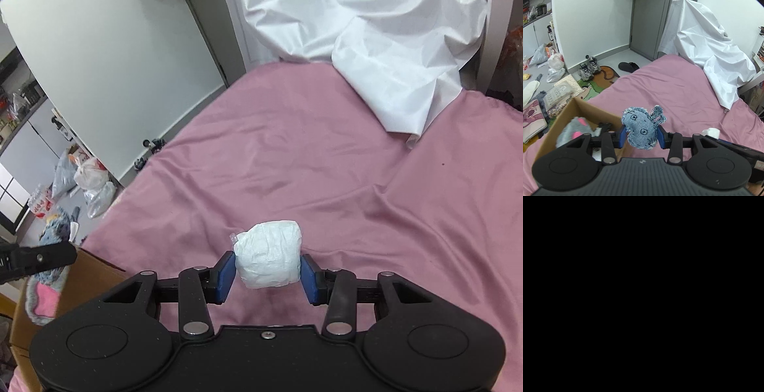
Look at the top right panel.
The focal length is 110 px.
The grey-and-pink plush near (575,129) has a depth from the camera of 0.176 metres.
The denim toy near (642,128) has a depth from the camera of 0.138 metres.
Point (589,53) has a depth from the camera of 1.093 metres.
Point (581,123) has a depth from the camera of 0.198 metres.
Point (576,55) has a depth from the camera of 0.983 metres.
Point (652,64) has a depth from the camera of 0.469 metres.
